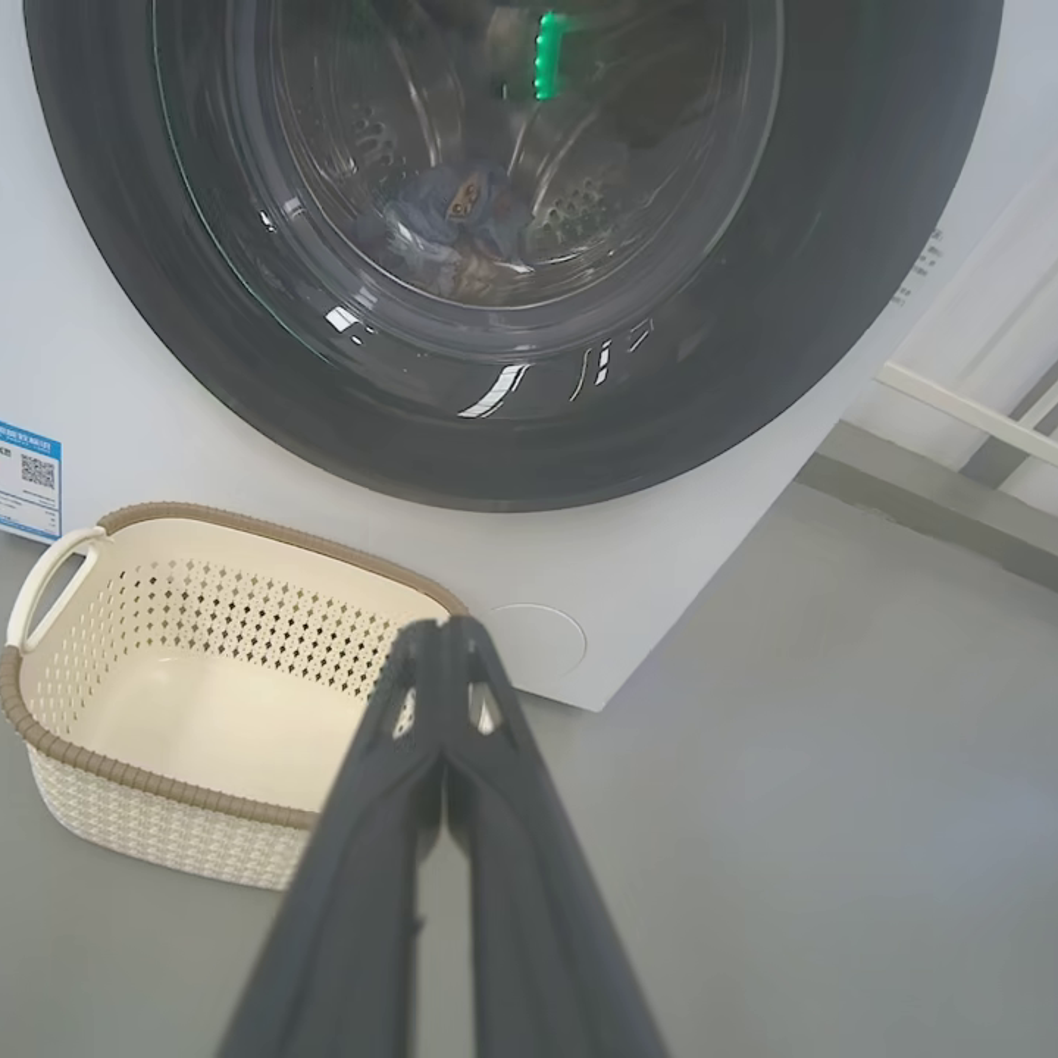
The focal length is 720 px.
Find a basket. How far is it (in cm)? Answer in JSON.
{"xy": [191, 670], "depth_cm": 57.5}
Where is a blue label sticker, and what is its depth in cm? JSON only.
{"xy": [22, 457], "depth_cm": 53.8}
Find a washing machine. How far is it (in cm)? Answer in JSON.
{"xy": [445, 276], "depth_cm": 47.7}
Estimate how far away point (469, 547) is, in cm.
55.9
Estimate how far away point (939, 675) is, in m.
1.00
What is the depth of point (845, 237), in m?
0.37
